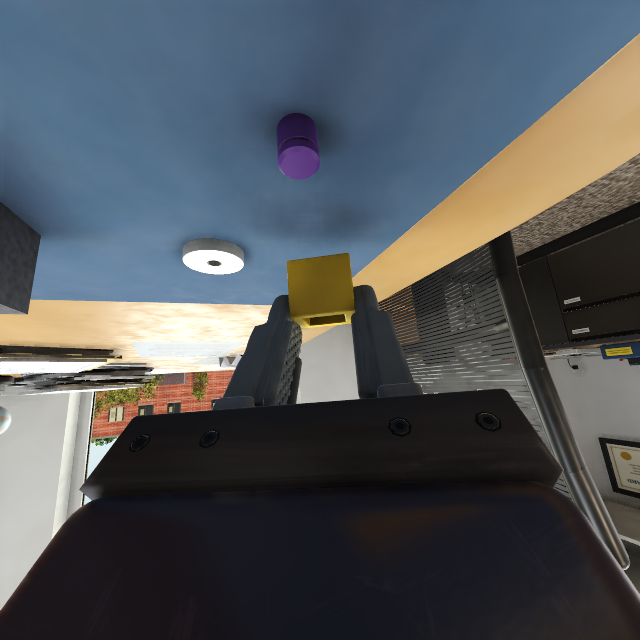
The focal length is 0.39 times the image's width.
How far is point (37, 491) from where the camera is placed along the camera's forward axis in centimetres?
120.1

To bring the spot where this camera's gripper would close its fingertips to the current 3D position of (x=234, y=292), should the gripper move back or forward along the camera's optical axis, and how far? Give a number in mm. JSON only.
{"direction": "forward", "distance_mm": 110}

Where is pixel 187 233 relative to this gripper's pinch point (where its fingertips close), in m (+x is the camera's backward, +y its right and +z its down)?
(-0.006, -0.081, -0.046)

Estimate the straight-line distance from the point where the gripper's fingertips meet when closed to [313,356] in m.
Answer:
1.628

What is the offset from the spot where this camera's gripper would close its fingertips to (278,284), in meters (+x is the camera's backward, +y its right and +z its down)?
(-0.098, -0.042, -0.028)

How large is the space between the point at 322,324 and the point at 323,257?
0.130 ft

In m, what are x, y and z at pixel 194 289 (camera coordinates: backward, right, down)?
(-0.248, -0.114, -0.028)

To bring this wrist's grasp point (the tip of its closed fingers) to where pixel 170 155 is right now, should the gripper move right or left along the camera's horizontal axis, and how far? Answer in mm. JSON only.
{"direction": "left", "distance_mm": 62}

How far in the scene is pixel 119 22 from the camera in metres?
0.067

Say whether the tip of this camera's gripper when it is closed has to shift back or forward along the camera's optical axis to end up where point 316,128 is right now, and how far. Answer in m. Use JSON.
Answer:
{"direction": "back", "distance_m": 0.056}

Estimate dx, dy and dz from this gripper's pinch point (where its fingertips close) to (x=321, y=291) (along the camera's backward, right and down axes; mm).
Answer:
(21, -3, -9)

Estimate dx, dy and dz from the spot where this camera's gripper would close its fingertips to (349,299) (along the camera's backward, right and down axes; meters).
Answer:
(0.024, 0.010, -0.005)

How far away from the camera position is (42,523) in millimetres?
1184

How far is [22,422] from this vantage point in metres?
1.237

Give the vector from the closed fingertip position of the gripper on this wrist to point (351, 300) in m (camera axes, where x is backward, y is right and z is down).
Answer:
(0.024, 0.011, -0.005)

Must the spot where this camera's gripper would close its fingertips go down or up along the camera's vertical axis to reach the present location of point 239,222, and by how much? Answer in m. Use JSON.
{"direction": "up", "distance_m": 0.050}

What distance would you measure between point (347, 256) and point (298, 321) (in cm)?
4.1

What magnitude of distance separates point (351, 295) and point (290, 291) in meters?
0.030

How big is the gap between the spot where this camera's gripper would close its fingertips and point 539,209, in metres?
0.156

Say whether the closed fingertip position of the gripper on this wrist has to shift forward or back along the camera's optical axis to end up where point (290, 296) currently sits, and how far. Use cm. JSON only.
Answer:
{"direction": "back", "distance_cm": 1.9}
